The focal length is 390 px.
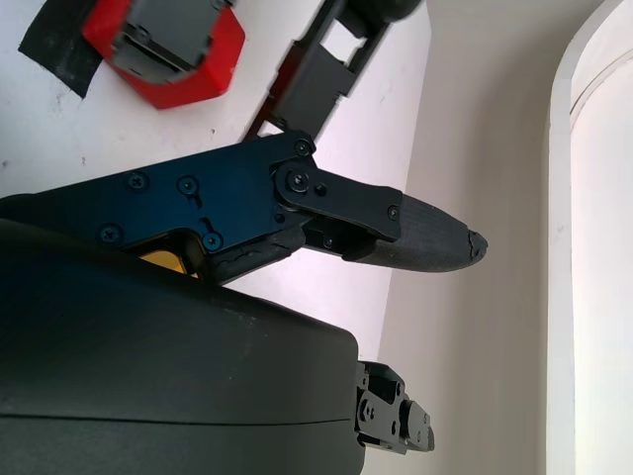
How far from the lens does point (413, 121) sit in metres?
0.82

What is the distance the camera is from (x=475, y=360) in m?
0.81

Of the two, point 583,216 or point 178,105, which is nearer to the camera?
point 178,105

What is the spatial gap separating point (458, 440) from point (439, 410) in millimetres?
64

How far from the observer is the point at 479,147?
969 mm

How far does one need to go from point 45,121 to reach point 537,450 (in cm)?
81.4

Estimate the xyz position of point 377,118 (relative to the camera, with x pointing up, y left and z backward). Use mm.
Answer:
(182, -79, -587)

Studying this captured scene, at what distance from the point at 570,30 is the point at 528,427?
0.96 metres

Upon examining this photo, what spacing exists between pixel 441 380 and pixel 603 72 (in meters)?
0.89

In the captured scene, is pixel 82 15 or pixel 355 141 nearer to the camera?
pixel 82 15

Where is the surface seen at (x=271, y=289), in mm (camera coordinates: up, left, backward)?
(-45, 47, -342)

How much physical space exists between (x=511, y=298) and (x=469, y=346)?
0.490 ft

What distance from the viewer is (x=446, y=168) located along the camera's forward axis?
37.32 inches

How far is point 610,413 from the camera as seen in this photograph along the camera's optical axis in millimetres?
731

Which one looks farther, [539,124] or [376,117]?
[539,124]

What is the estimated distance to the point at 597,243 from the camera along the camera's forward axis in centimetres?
85.4

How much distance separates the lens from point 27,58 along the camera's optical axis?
0.16m

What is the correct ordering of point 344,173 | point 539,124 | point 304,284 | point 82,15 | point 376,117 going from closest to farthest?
point 82,15, point 304,284, point 344,173, point 376,117, point 539,124

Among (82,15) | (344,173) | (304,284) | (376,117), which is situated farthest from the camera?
(376,117)

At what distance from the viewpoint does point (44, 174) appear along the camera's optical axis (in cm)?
16.5

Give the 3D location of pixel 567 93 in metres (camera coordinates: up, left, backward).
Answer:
(0.302, -0.506, -0.803)

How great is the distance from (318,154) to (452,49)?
2.503 ft

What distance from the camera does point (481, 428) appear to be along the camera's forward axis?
760 mm
